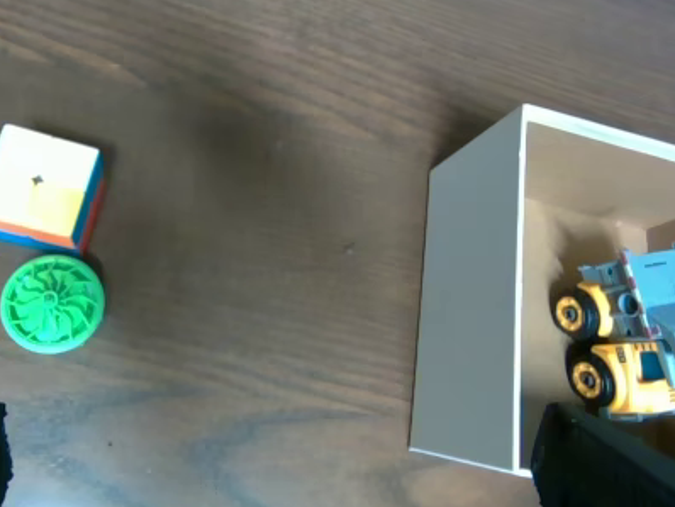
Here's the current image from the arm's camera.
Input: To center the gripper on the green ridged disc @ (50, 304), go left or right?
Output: Left.
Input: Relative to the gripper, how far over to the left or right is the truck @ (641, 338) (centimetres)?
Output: Right: 22.4 centimetres.
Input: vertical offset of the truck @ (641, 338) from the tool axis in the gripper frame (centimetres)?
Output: Down: 12.5 centimetres.
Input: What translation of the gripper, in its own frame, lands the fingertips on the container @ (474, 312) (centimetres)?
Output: Right: 11.2 centimetres; down: 9.3 centimetres; forward: 17.5 centimetres.
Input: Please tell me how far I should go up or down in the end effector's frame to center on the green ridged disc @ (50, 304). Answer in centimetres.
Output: Down: 8.4 centimetres.
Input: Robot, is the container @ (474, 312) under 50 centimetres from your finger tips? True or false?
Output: True.
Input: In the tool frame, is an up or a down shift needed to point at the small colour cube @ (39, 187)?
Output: Down.
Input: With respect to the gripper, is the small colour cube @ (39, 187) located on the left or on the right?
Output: Left.
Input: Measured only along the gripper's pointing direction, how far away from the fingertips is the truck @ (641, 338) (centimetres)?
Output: 19.4 centimetres.
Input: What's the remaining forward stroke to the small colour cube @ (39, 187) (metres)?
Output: 0.186 metres.
